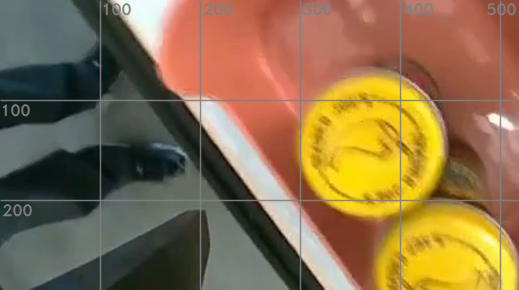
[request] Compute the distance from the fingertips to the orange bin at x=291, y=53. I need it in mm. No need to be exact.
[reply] 172 millimeters.
